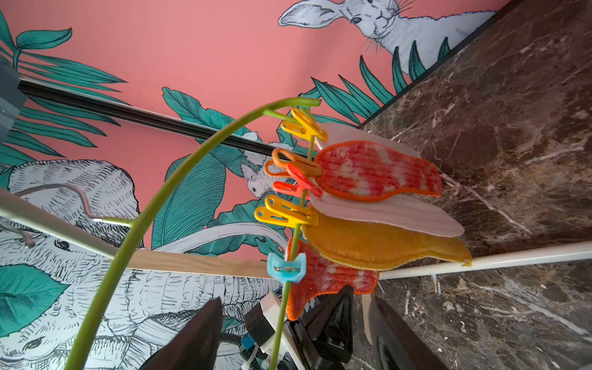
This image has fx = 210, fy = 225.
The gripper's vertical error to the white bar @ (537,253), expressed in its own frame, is 5.5 centimeters down.
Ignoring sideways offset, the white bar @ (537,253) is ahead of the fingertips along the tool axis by 9.6 centimeters.
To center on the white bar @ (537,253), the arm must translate right.
